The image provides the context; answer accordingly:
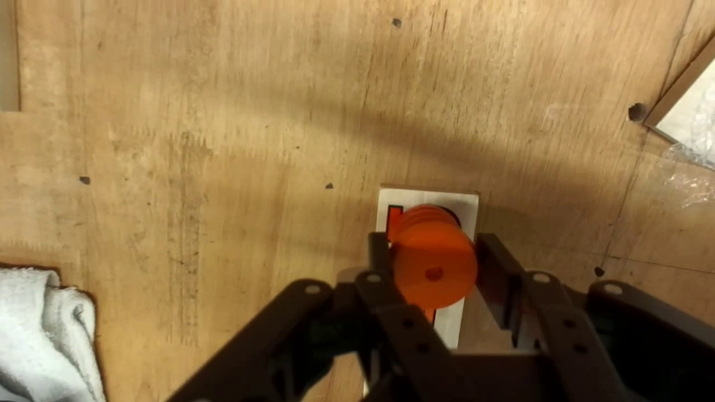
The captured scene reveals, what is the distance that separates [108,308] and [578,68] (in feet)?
1.007

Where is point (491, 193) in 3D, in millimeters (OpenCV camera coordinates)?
(73, -6, 228)

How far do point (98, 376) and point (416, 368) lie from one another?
0.889 feet

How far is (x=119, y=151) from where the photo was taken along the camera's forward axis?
23.3cm

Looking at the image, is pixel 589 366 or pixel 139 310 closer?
pixel 589 366

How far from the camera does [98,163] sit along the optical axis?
0.235 meters

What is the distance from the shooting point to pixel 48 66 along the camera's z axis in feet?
0.730

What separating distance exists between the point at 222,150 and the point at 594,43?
202 millimetres

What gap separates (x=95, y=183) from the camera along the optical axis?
0.239 meters

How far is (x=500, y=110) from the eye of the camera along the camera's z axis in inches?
8.51

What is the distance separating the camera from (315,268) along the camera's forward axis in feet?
0.805

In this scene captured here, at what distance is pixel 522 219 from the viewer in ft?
0.757

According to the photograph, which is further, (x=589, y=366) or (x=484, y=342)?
(x=484, y=342)

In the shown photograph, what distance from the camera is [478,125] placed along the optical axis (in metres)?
0.219

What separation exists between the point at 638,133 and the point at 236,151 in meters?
0.216

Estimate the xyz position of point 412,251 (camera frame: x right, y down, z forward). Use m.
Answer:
(0.021, 0.019, 0.161)

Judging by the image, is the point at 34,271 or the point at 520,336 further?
the point at 34,271

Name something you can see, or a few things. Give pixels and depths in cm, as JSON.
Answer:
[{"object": "orange block", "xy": [435, 268], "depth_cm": 16.4}]
